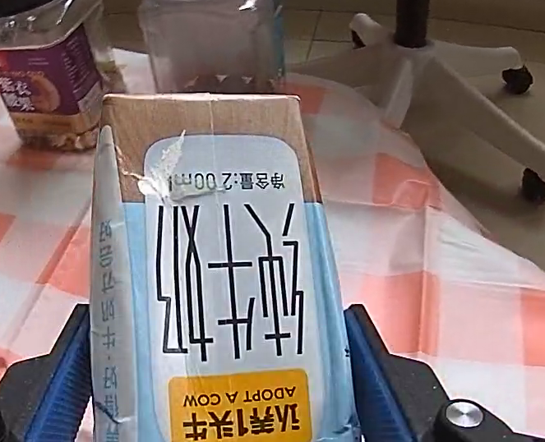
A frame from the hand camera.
Of the spot at 243,182 and the spot at 86,170, the one with the larger depth is the spot at 86,170.
Seen from the camera, the spot at 448,344 lies at a depth of 28 centimeters.
The image puts the spot at 150,185 at a depth of 11 centimeters.
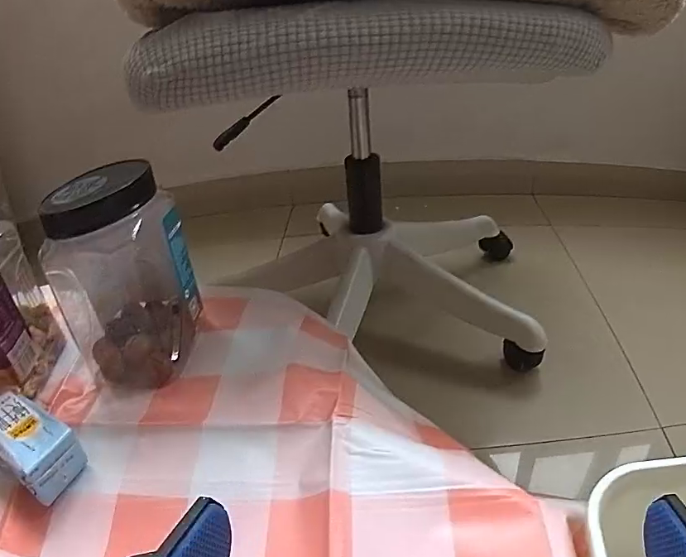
Of the spot at 155,90 and the spot at 567,549, the one with the larger depth is the spot at 155,90.
Seen from the camera, the spot at 506,184 lies at a depth of 121 centimeters.
The image puts the spot at 99,199 at a depth of 32 centimeters.
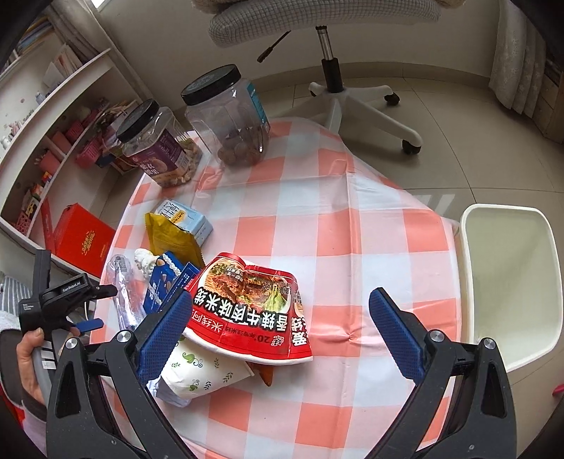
Of the spot at 440,166 and the spot at 244,365, the one with the larger depth is the spot at 440,166.
Seen from the camera, the spot at 99,273 lies at a depth of 74 centimeters.
The image puts the spot at 257,123 at a depth of 32 centimeters.
